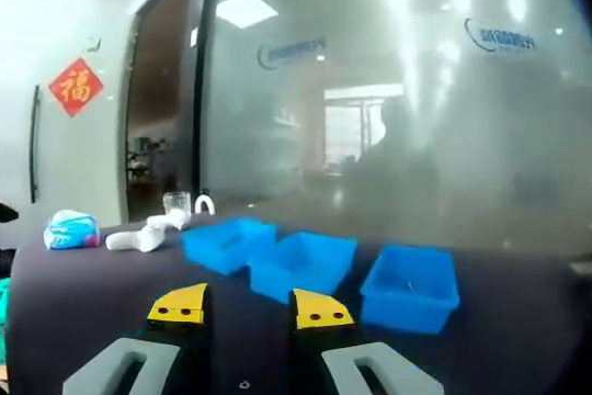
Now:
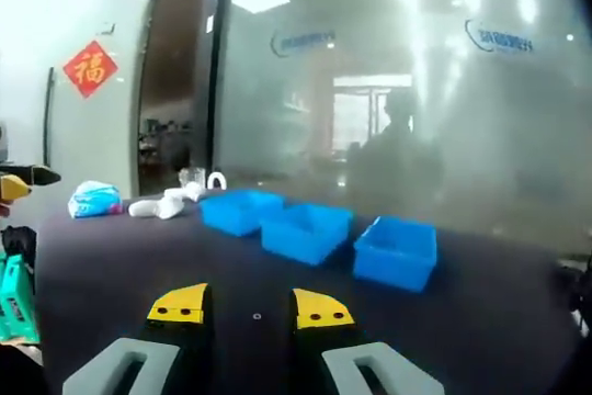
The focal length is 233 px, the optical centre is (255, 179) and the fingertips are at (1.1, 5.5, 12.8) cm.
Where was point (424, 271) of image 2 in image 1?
[443, 314]
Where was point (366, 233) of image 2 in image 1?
[373, 272]
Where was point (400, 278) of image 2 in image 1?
[416, 323]
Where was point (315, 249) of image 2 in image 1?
[313, 285]
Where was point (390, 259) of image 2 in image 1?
[403, 304]
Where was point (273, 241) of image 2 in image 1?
[263, 283]
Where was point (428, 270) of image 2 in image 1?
[447, 312]
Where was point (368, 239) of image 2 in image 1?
[376, 280]
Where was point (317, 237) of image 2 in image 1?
[315, 274]
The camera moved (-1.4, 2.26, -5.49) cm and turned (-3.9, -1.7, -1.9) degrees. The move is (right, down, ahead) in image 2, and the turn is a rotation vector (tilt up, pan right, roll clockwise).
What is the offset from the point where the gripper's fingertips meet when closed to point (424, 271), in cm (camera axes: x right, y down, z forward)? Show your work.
Match in image 1: (443, 314)
Lens distortion: too large to triangulate
Estimated depth ≈ 22.1 cm
Right of the camera ≈ 21.5 cm
Down from the camera ≈ 11.7 cm
Offset = (right, down, depth) − fingertips = (21.5, 11.7, 22.1) − (1.1, 5.5, 12.8) = (20.4, 6.2, 9.3) cm
Between the fingers? no
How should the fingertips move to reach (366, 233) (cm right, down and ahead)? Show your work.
Match in image 1: (373, 272)
Lens distortion: too large to triangulate
Estimated depth ≈ 31.4 cm
Right of the camera ≈ 16.6 cm
Down from the camera ≈ 8.0 cm
Offset = (right, down, depth) − fingertips = (16.6, 8.0, 31.4) − (1.1, 5.5, 12.8) = (15.5, 2.5, 18.6) cm
Between the fingers? no
